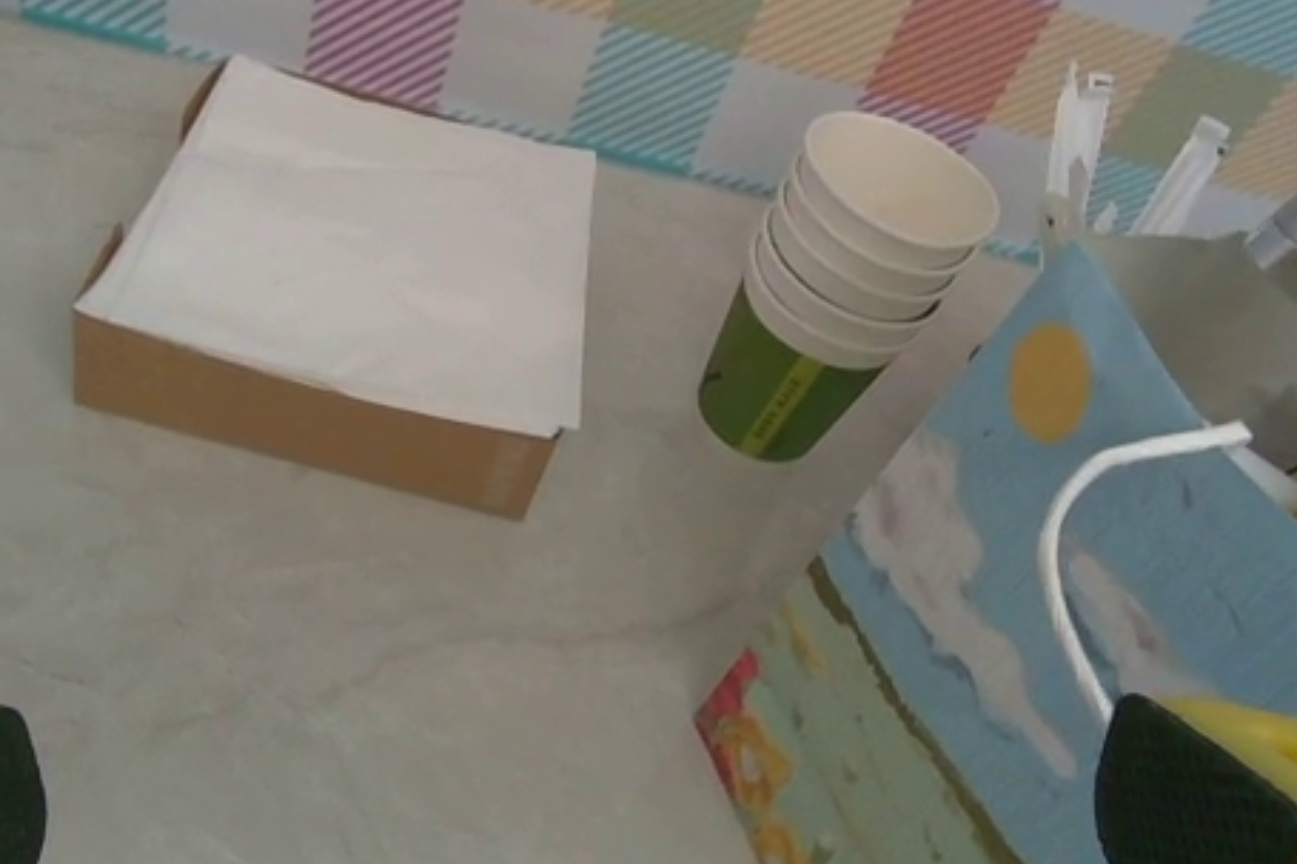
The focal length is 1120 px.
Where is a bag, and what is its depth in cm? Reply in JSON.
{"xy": [902, 734], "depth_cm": 33.9}
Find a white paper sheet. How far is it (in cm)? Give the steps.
Location: (383, 255)
Edges: (159, 190), (582, 304)
Apparent span = √((582 − 159)² + (304 − 190)²) = 438 px
Actual span ≈ 19.9 cm
Distance = focal length × actual span / apparent span = 1120 × 19.9 / 438 = 50.9 cm
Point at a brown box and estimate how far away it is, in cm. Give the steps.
Location: (141, 377)
Edges: (75, 358), (539, 479)
Apparent span = √((539 − 75)² + (479 − 358)²) = 480 px
Actual span ≈ 19.9 cm
Distance = focal length × actual span / apparent span = 1120 × 19.9 / 480 = 46.4 cm
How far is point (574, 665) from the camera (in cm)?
46.4
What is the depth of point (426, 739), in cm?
42.4
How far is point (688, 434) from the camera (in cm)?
57.5
